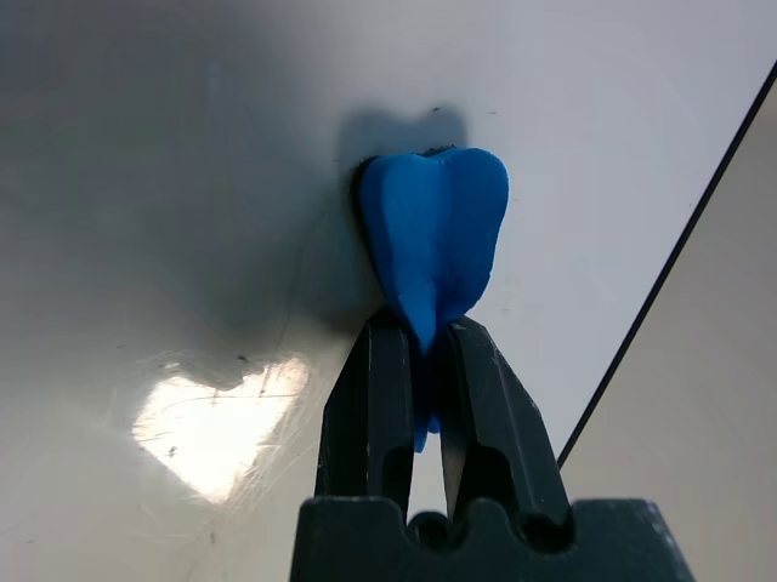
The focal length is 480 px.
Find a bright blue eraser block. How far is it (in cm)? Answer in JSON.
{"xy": [432, 211], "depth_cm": 10.8}
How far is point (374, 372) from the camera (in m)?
0.097
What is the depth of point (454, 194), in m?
0.110
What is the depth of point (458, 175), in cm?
10.9
